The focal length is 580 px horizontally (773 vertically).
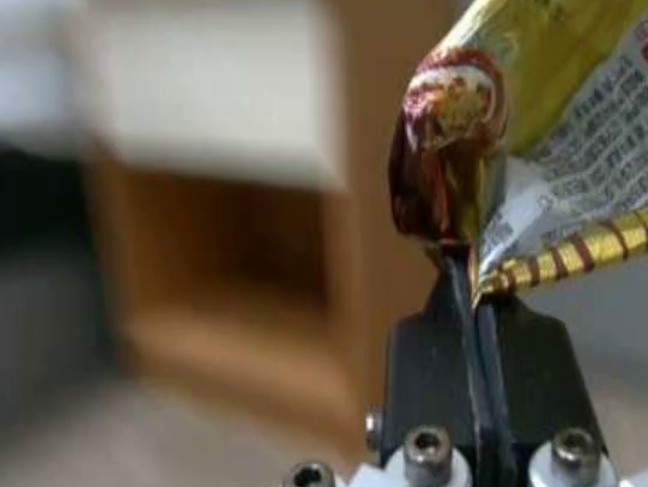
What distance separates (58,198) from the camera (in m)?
0.817

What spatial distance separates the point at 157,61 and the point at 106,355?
374 mm

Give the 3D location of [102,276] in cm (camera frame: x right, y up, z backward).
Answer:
(-31.0, -3.8, -89.4)

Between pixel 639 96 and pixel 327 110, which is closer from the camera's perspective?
pixel 639 96

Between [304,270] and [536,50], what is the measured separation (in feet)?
2.989

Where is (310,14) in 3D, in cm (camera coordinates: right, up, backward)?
(-0.9, 15.5, -56.1)

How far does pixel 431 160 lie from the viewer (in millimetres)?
127

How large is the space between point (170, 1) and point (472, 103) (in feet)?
1.963

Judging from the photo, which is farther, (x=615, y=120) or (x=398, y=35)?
(x=398, y=35)

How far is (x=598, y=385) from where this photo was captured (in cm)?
74.1

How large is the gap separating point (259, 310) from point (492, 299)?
80.1 centimetres

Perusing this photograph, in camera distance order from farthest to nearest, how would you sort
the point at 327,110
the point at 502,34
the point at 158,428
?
1. the point at 158,428
2. the point at 327,110
3. the point at 502,34

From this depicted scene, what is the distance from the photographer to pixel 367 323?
2.046ft

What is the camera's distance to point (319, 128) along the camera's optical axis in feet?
1.913

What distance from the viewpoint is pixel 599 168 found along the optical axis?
0.125 metres

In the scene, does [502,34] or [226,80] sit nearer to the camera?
[502,34]

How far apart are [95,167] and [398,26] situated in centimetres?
45.2

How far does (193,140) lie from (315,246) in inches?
13.63

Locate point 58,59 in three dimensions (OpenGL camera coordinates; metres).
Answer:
(-0.307, 0.159, -0.766)

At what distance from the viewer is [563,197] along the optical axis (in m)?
0.126

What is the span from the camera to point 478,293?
0.124 meters

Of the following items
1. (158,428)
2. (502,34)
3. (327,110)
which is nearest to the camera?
(502,34)

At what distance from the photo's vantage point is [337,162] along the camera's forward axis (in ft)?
1.904
